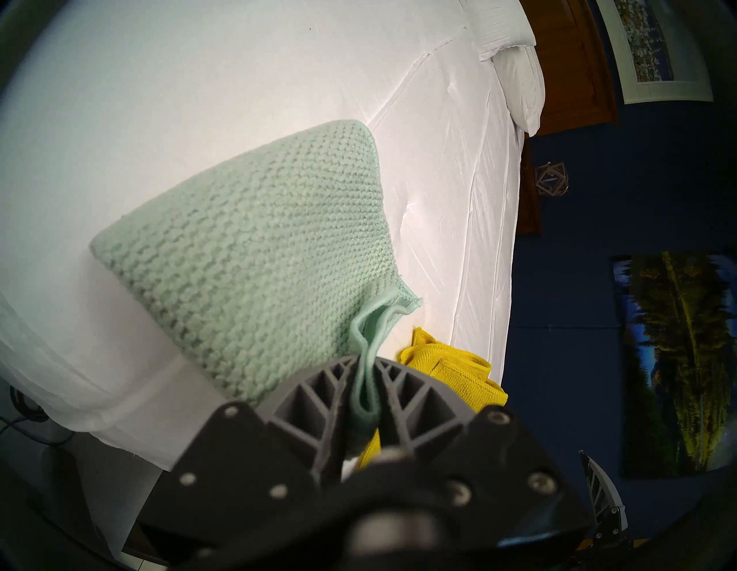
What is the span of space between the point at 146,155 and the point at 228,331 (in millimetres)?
71

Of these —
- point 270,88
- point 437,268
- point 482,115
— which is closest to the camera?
point 270,88

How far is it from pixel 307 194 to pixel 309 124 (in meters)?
0.061

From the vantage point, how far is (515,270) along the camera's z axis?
175.3 centimetres

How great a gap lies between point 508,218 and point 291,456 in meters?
0.943

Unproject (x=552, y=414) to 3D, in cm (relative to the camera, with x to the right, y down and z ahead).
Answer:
(82.6, 58.2, 112.7)

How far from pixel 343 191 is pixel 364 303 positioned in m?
0.064

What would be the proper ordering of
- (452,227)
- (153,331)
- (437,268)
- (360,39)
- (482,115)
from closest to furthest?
(153,331)
(360,39)
(437,268)
(452,227)
(482,115)

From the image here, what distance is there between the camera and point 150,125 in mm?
87

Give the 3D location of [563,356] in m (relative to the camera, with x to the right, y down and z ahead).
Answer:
(0.960, 0.351, 1.259)

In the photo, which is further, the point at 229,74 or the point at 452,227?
the point at 452,227

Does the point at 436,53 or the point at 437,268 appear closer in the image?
the point at 437,268

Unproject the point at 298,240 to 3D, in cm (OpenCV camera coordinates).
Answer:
(-3.1, -2.0, 12.8)

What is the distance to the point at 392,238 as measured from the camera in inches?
10.03

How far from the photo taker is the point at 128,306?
94 mm

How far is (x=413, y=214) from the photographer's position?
297mm

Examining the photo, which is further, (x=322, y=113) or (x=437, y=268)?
(x=437, y=268)

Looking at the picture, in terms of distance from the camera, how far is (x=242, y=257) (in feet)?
0.349

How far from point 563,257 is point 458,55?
149.0 cm

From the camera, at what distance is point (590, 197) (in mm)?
1761

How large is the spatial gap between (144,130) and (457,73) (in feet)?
2.234

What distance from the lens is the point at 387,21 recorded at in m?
0.303

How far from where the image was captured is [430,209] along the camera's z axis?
0.337 metres
